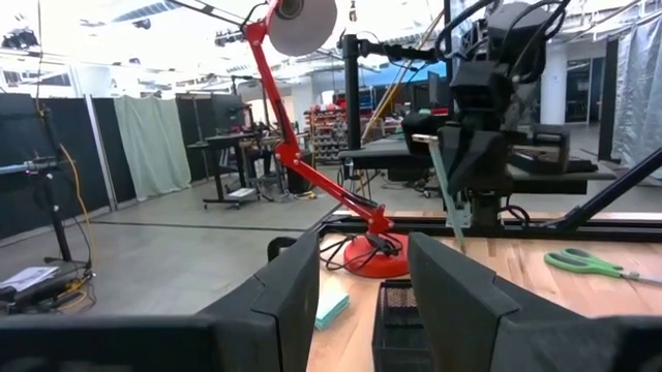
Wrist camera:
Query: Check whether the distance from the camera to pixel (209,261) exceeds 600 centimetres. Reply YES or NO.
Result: NO
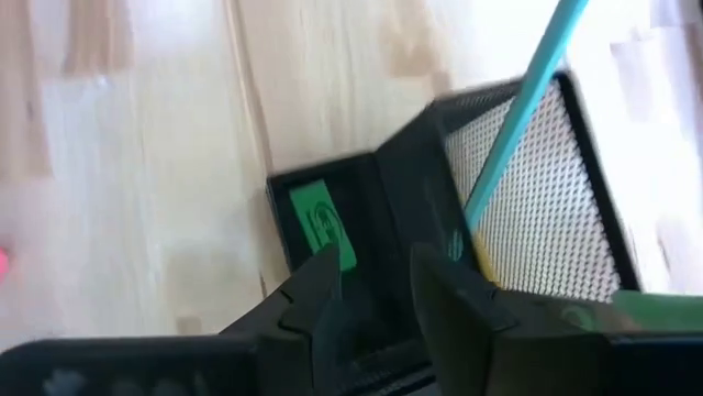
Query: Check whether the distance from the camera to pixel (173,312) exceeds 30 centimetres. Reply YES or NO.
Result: NO
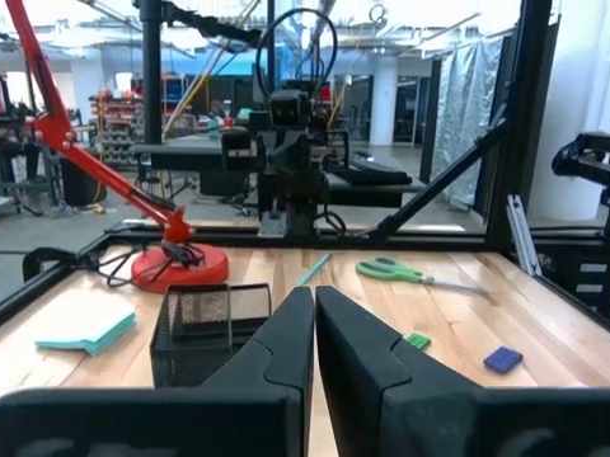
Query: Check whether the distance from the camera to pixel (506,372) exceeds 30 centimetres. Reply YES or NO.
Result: YES
